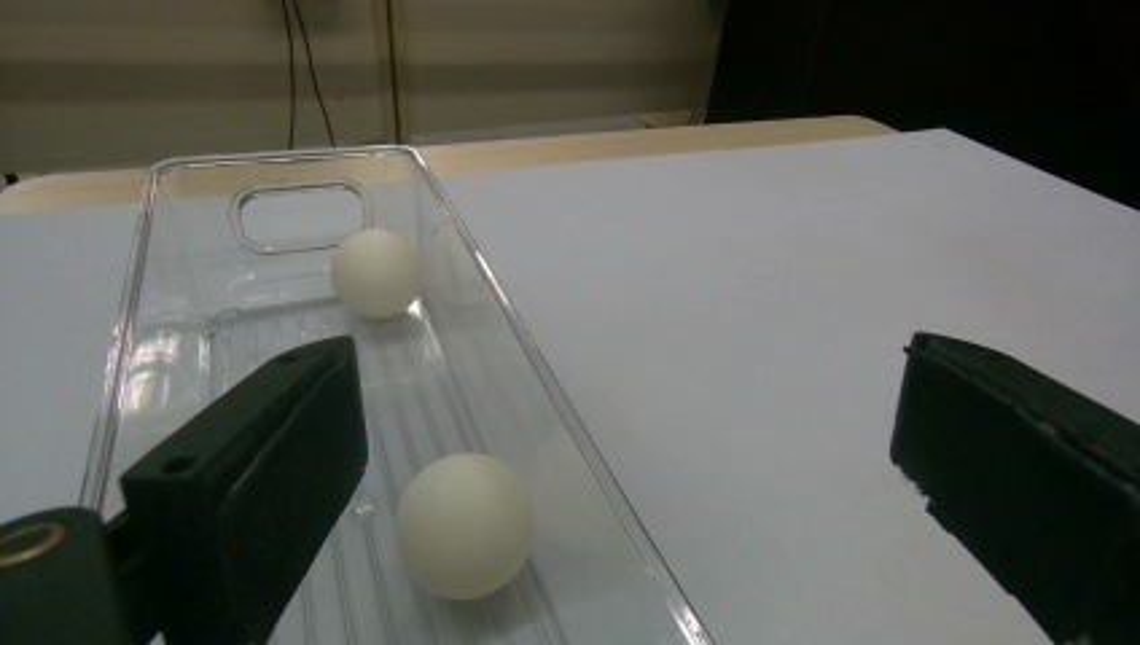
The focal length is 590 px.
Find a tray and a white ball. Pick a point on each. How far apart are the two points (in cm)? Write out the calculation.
Tray: at (254, 310), depth ≈ 27.0 cm
White ball: at (463, 514), depth ≈ 15.7 cm
Difference in the image plane ≈ 13.2 cm
Depth difference = 27.0 − 15.7 = 11.3 cm
Total distance = √(difference in the image plane² + depth difference²) = √(13.2² + 11.3²) = 17.4 cm
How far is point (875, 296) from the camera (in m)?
0.340
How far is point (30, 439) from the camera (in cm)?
20.9
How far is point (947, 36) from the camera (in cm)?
94.6
